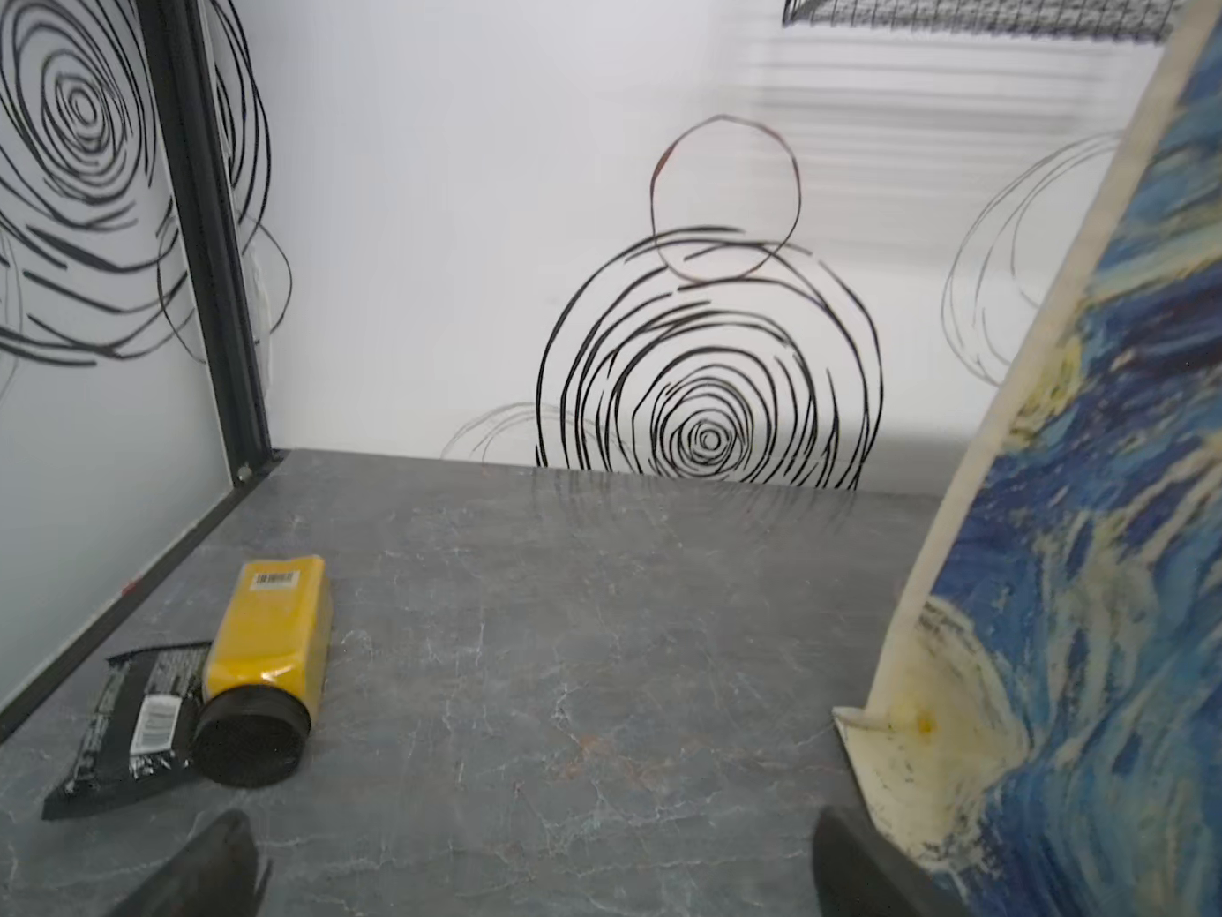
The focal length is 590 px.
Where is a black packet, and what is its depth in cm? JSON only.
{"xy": [135, 745], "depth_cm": 24.2}
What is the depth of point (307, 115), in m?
0.475
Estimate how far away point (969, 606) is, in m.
0.213
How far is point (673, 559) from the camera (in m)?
0.410
